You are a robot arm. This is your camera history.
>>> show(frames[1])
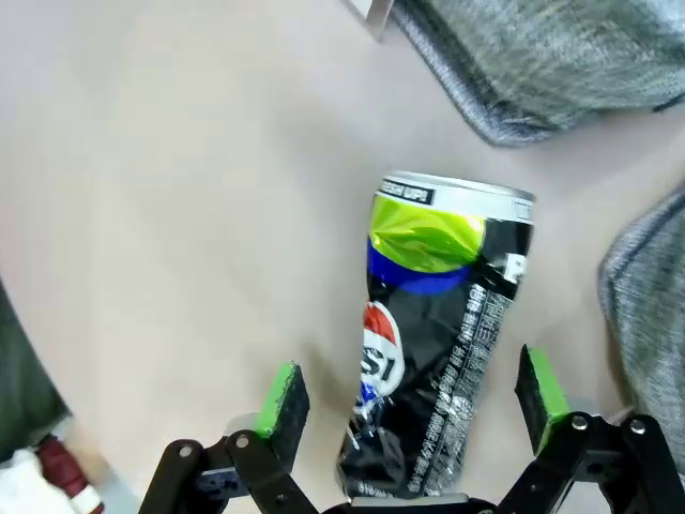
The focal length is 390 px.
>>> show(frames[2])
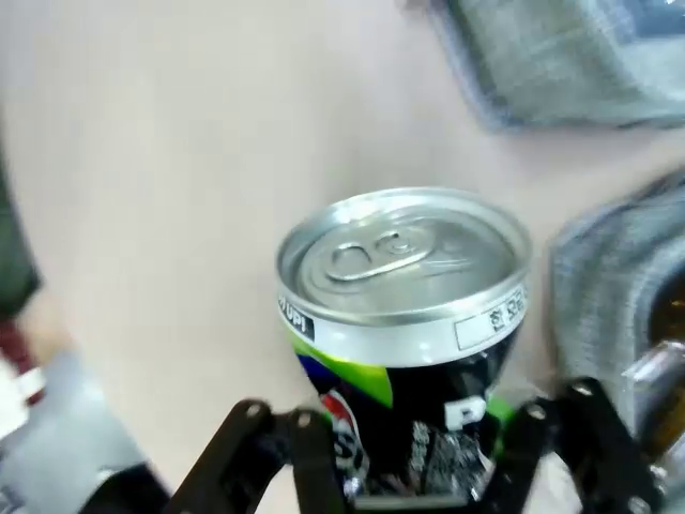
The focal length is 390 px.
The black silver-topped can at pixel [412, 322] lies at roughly 9.2 cm from the camera.
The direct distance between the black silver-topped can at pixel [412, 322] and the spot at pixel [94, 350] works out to 27.7 cm.
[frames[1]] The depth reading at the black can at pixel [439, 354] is 11.9 cm.
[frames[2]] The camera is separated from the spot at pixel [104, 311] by 24.6 cm.
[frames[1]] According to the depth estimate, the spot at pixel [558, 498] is 6.4 cm from the camera.
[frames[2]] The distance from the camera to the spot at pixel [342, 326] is 9.8 cm.
